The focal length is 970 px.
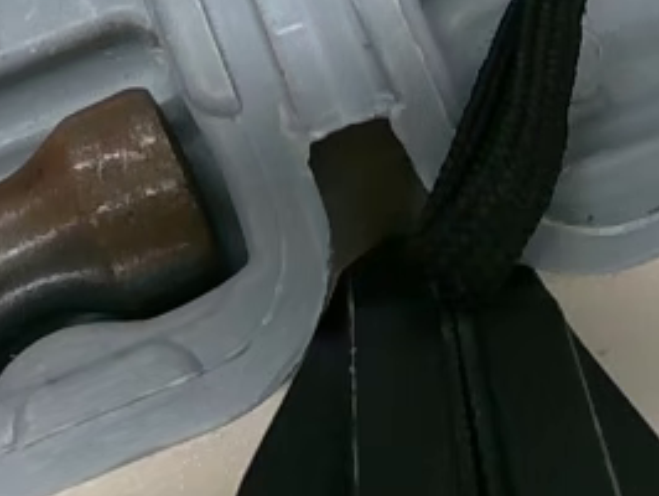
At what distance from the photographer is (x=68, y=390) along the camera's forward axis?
0.090 m

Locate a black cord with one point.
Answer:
(541,43)

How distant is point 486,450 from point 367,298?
0.020 m

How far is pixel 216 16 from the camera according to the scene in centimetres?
8.7

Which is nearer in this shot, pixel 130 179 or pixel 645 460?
pixel 645 460

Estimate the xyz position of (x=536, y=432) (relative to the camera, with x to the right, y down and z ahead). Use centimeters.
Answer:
(1.4, 1.3, 6.7)

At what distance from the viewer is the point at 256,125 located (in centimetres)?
8.7

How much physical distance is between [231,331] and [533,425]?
0.031 metres

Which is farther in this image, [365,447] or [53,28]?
[53,28]

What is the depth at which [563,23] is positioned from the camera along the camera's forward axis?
85mm

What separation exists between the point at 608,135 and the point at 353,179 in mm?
25

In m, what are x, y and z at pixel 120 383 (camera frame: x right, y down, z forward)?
(-0.019, 0.012, 0.089)

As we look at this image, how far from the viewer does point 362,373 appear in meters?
0.075

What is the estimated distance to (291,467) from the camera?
6.8 cm

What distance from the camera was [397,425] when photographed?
0.226 ft

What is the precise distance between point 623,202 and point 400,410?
0.100 feet

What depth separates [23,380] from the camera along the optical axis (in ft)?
0.296
